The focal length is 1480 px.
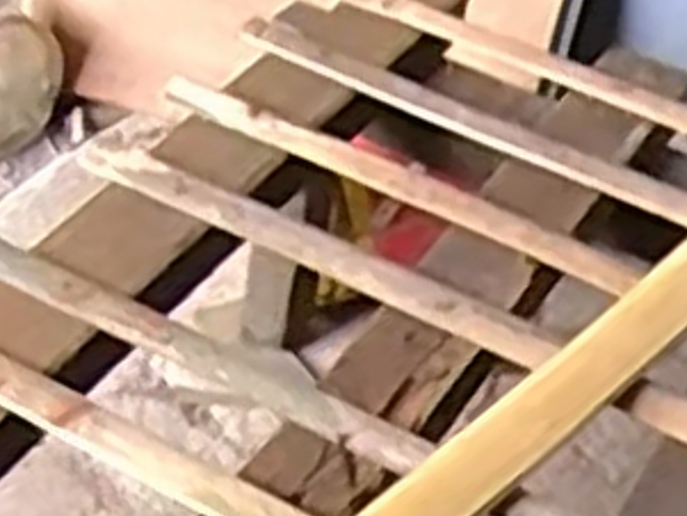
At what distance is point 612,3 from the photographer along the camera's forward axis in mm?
1350

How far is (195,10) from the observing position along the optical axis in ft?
4.745

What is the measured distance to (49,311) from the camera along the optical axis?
2.454ft

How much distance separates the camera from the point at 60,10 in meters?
1.384

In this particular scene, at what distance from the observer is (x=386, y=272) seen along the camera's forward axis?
0.800 metres

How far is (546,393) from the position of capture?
71.9 cm

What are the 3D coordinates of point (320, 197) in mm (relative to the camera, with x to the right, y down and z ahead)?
(-19, -46, 1149)

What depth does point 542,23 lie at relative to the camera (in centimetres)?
132.8

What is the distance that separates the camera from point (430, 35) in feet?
3.391

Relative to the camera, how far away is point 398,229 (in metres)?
1.186

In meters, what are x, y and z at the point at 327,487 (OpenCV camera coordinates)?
(-0.008, 0.107, 0.686)
